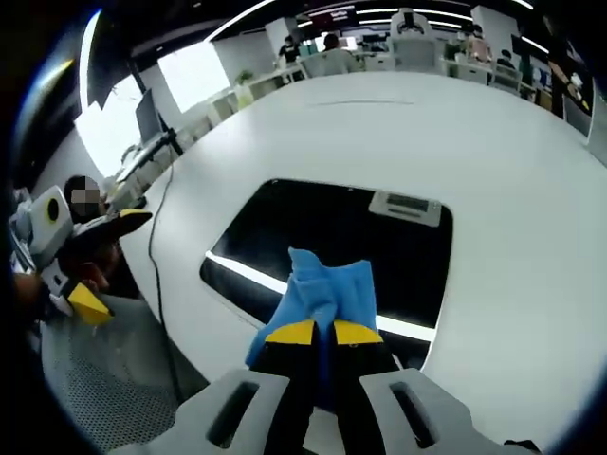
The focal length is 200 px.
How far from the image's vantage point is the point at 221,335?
5.74 inches

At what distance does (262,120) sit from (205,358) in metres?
0.567

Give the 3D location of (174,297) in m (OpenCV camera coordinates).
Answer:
(-0.163, 0.077, 0.186)

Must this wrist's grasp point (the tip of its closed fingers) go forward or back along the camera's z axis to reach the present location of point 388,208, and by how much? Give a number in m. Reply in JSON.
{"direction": "forward", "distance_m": 0.049}

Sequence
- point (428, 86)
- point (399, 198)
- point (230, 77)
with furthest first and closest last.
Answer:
point (230, 77), point (428, 86), point (399, 198)

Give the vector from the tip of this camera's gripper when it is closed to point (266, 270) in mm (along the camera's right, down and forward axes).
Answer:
(-53, -21, 44)

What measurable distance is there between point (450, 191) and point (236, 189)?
0.935 feet

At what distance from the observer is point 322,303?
11.1cm

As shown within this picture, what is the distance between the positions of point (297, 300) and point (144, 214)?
224mm

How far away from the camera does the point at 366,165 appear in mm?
235

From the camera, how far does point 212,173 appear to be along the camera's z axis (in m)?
0.353

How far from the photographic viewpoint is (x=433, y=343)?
10.1cm

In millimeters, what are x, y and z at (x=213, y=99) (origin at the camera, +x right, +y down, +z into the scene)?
(-2354, -3156, 3537)

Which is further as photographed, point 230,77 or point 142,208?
point 230,77

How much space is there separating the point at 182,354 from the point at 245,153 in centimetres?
36.3

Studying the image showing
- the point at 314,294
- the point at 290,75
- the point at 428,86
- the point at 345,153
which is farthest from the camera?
the point at 290,75

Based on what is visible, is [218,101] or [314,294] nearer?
[314,294]

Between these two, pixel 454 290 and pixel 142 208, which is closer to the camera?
pixel 454 290

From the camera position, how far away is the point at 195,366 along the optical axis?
129 mm

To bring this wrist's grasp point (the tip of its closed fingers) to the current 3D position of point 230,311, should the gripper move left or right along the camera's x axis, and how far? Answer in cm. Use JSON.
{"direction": "left", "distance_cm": 8.5}

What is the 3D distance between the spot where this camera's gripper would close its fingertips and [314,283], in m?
0.030

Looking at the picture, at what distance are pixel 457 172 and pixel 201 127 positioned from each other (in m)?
5.082

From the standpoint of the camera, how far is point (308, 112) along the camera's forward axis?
0.436 metres

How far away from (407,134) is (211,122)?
4.981m

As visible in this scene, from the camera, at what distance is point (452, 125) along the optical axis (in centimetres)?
26.0

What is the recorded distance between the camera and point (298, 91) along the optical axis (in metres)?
0.687

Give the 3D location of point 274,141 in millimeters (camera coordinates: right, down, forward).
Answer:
(-75, -177, 358)
